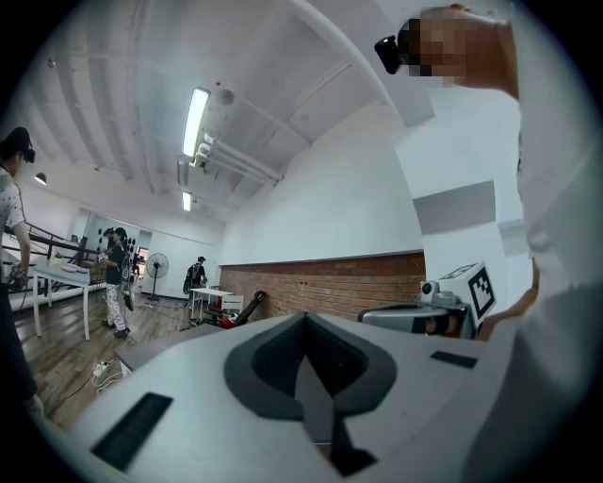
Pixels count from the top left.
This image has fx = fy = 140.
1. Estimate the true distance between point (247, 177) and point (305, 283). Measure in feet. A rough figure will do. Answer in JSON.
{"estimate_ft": 8}
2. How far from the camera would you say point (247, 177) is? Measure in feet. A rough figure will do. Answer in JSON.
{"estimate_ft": 9}
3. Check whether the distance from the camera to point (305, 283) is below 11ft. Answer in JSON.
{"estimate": true}
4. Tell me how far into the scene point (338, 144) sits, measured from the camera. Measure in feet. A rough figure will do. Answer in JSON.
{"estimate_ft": 5}
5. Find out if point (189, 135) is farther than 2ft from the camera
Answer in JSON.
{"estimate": true}
